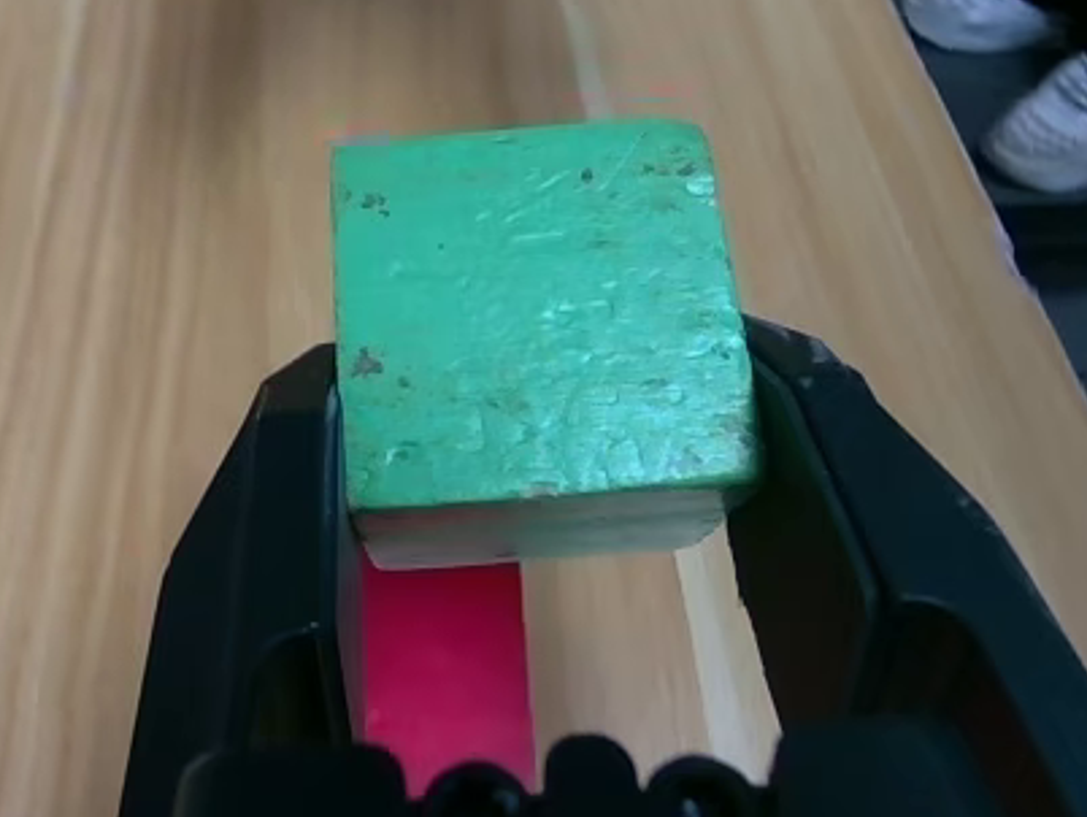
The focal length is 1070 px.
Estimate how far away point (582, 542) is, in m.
0.121
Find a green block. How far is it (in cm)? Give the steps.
Pixel: (542, 358)
Endpoints: (339, 357), (741, 327)
Span in pixels = √((741 - 339)² + (357 - 327)²) = 403 px
Physical span ≈ 4.0 cm
Depth = focal length × physical span / span in pixels = 1070 × 4.0 / 403 = 10.6 cm
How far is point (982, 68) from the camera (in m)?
1.239
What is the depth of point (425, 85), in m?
0.290
